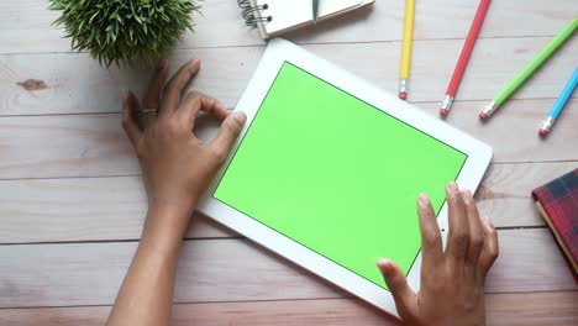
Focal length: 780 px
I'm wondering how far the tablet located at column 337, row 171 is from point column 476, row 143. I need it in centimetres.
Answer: 13.7 cm
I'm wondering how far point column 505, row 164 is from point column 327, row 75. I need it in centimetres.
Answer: 19.5 cm
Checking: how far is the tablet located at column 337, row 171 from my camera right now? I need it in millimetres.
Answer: 760 mm
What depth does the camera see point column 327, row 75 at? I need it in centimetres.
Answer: 76.9 cm
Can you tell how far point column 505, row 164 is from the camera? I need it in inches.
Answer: 30.1 in
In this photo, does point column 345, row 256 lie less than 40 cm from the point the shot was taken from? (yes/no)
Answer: No
